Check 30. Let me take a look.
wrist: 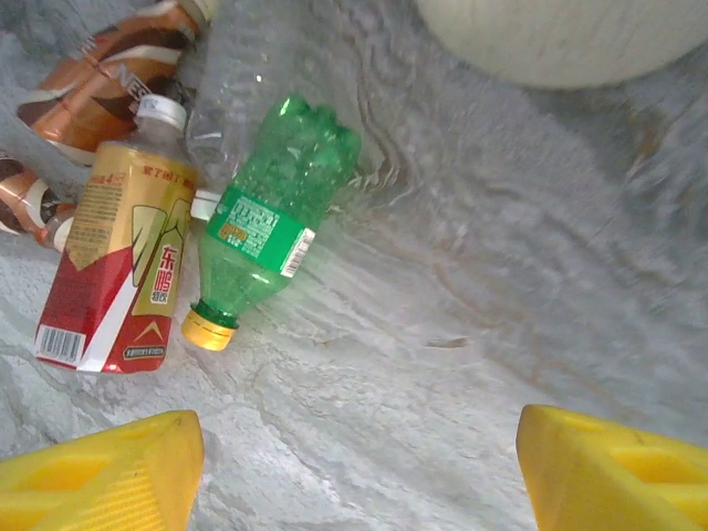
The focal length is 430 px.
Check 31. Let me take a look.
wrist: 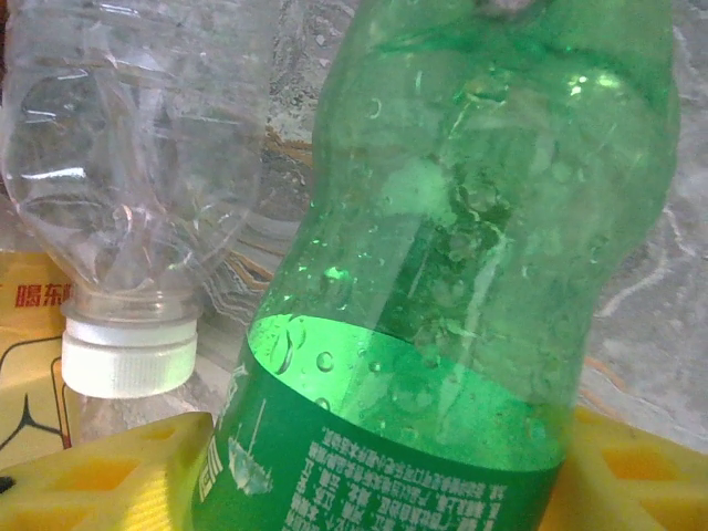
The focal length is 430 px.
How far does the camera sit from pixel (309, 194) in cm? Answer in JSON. {"answer_cm": 12.5}
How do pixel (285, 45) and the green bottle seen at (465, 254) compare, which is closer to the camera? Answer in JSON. {"answer": "green bottle seen at (465, 254)"}
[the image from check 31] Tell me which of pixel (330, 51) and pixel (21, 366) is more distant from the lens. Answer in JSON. {"answer": "pixel (330, 51)"}
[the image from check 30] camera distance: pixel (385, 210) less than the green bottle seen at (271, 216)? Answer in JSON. {"answer": false}
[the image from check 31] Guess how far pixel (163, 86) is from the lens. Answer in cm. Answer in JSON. {"answer_cm": 13.5}
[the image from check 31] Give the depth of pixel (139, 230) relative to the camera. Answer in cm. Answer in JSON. {"answer_cm": 11.4}
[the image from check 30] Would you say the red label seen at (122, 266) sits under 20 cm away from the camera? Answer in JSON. {"answer": false}
